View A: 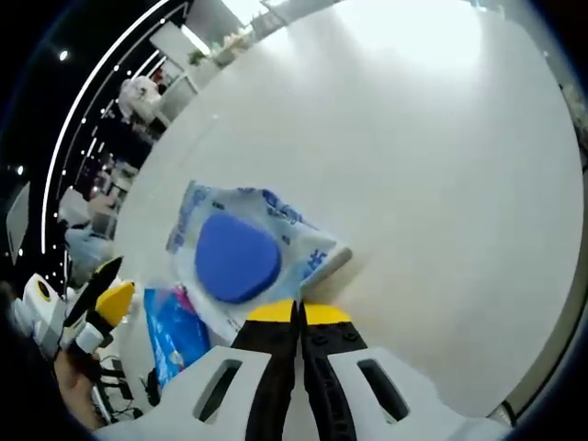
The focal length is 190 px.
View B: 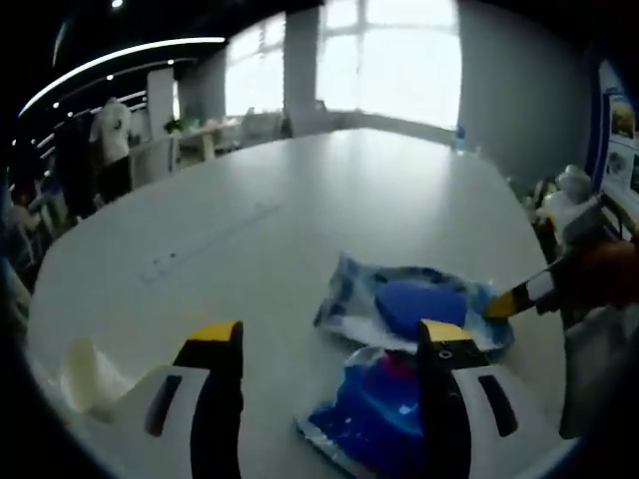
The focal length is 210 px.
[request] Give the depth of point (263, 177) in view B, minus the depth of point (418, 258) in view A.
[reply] 0.451 m.
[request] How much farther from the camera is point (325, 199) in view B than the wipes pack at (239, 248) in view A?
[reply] 0.278 m.
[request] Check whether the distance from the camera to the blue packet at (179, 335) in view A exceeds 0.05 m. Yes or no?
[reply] Yes.
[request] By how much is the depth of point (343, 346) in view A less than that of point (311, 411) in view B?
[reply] 0.058 m.
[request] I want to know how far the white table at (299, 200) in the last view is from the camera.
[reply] 0.430 m.
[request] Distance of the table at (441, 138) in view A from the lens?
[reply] 0.114 m.
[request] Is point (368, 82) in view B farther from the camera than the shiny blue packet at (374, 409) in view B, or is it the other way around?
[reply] Point (368, 82) in view B.
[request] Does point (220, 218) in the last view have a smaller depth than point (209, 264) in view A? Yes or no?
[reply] No.
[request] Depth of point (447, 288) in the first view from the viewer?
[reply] 0.082 m.
